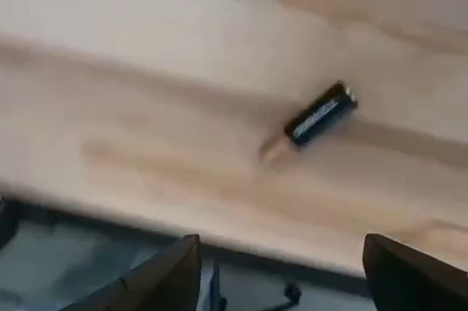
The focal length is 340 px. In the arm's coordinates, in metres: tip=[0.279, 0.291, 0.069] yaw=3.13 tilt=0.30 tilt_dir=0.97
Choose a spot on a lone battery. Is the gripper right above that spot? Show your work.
Lone battery: pixel (321, 116)
Spot straight below the gripper: (305, 148)
Gap right in the picture ≈ 0.006 m
Gap up in the picture ≈ 0.018 m
Picture right, in the arm's axes = (cos(yaw), sin(yaw)) = (cos(3.13), sin(3.13)) = (-1.000, 0.012)
Picture up, in the arm's axes = (-sin(yaw), cos(yaw)) = (-0.012, -1.000)
Move = gap right · picture right + gap up · picture up = 0.006 · (-1.000, 0.012) + 0.018 · (-0.012, -1.000) = (-0.006, -0.018) m
Goal = tip + move = (0.279, 0.291) + (-0.006, -0.018) = (0.273, 0.273) m
Length of the move = √((-0.006)² + (-0.018)²) = 0.019 m
Lined up (within 0.02 m)? 0.019 < 0.02, so yes
